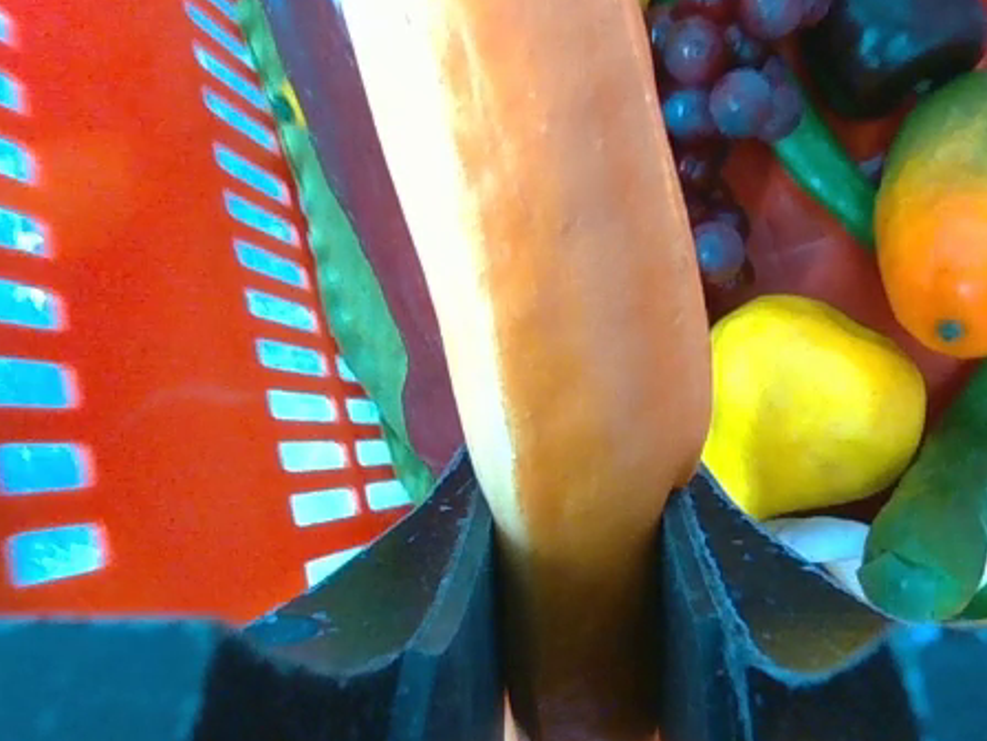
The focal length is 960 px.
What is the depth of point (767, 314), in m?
0.300
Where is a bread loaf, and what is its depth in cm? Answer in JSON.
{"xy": [525, 140], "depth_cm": 9.1}
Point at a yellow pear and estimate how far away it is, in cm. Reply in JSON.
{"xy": [811, 404], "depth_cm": 28.8}
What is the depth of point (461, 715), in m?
0.082
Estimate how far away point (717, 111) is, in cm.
29.7
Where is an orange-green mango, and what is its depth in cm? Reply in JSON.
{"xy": [977, 217], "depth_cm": 26.9}
